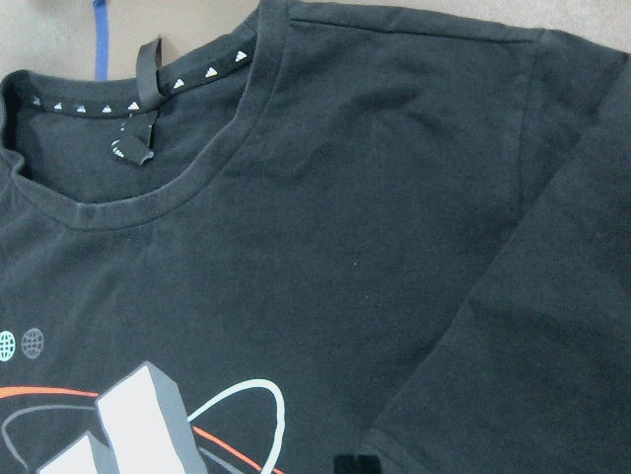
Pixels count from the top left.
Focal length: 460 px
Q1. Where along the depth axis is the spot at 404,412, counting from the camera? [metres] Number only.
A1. 0.195

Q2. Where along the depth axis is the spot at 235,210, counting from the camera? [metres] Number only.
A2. 0.241

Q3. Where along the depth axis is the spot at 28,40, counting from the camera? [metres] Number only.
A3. 0.317

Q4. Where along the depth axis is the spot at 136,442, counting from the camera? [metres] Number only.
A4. 0.235

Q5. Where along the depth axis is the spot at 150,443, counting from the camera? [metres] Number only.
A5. 0.233

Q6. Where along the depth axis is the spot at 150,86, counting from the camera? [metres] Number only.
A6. 0.261

